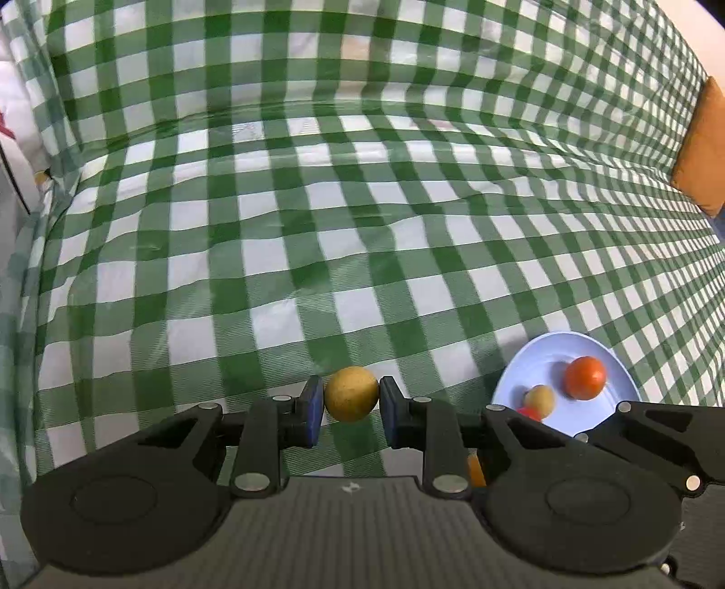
is pixel (x=495, y=472) further away than 1.8 in from cam
Answer:
yes
depth of pixel (x=473, y=91)
A rough figure will do.
Answer:
The range from the camera to pixel (x=473, y=91) is 15 in.
what depth is pixel (x=223, y=306) at
A rough figure will do.
Answer:
From the lens, pixel (x=223, y=306) is about 9 in away.
What's the distance between pixel (x=558, y=267) and pixel (x=436, y=71)? A rough figure will do.
Answer:
As the crow flies, pixel (x=558, y=267) to pixel (x=436, y=71) is 11 in.
What's the camera depth reading for pixel (x=262, y=110)? A rough figure will do.
Answer:
Pixel (x=262, y=110) has a depth from the camera of 13 in.
